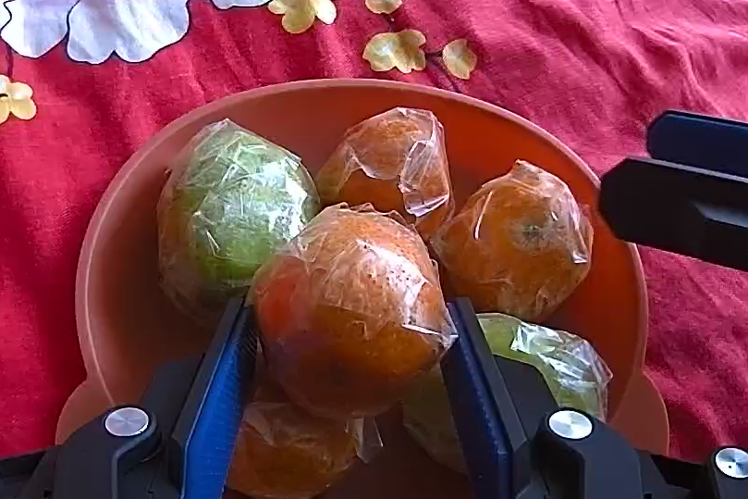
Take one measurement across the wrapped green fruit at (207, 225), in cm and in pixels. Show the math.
Real size ≈ 4.5 cm
Opposite edges: (161, 276), (280, 147)
Apparent size = √((280 - 161)² + (276 - 147)²) = 176 px
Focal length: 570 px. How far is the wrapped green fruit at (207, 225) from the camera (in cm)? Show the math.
Depth = focal length · real size / apparent size = 570 · 4.5 / 176 = 14.6 cm
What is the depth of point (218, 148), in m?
0.144
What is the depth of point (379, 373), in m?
0.094
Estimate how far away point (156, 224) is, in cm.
15.1
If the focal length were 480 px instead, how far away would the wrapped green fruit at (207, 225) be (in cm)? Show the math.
Depth = focal length · real size / apparent size = 480 · 4.5 / 176 = 12.3 cm
